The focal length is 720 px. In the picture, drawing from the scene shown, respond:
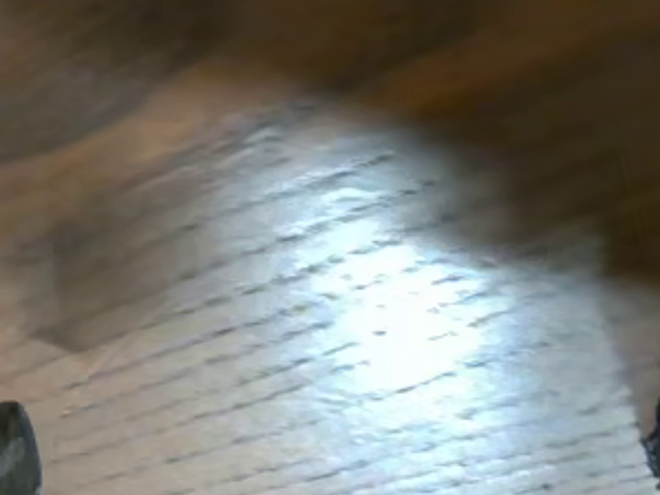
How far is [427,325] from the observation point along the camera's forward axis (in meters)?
0.10

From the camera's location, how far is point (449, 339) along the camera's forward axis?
0.10 m

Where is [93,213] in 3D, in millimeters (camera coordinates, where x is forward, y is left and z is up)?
(94, 31, 5)

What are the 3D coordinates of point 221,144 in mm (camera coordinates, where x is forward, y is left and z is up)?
(86, 13, 12)

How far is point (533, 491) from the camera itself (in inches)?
4.20

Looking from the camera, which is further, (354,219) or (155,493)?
(155,493)

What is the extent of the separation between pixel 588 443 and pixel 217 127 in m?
0.07

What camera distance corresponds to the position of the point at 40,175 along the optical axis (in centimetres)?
9.2

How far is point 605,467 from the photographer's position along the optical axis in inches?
4.03

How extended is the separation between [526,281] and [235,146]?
1.55 inches

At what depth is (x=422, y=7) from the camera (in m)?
0.07

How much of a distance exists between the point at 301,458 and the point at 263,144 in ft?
0.17

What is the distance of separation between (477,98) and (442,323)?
3.1cm

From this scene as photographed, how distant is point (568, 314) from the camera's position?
0.09 metres

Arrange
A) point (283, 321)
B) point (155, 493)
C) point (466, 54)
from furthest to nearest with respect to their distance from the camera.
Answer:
point (155, 493)
point (283, 321)
point (466, 54)

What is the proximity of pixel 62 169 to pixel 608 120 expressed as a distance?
0.07 meters

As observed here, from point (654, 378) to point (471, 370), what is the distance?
23 millimetres

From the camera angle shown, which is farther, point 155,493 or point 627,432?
point 155,493

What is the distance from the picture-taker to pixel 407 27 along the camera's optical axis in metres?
0.08

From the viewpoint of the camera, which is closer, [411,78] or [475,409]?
[411,78]

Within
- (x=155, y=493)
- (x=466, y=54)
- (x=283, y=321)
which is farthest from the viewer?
(x=155, y=493)

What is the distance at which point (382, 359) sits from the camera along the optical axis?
99 mm

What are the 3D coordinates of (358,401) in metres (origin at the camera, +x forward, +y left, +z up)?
(0.103, -0.004, -0.022)
